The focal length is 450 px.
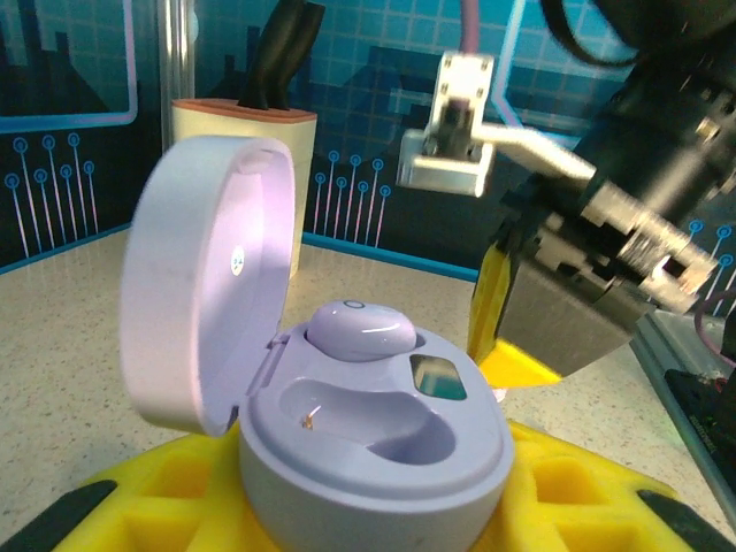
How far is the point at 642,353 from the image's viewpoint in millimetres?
524

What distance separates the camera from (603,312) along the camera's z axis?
18.6 centimetres

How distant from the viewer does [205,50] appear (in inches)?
27.76

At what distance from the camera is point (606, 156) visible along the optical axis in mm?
185

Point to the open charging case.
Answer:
(380, 454)

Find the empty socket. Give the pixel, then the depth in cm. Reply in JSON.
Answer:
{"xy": [362, 420], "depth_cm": 6.8}

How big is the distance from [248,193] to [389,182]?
2.110ft

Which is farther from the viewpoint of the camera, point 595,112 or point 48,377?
point 595,112

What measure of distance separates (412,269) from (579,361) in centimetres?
48.0

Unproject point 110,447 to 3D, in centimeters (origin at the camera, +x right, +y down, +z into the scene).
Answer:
(-17.4, 11.7, 30.0)

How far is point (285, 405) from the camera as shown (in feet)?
0.21

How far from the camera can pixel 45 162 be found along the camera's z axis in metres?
0.55

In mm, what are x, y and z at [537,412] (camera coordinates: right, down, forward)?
(152, 122, 398)

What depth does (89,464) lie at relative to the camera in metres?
0.29

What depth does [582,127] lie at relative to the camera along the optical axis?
0.61 m

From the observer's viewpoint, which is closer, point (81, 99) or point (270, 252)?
point (270, 252)

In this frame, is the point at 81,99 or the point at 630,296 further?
the point at 81,99

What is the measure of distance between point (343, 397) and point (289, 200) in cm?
4.2
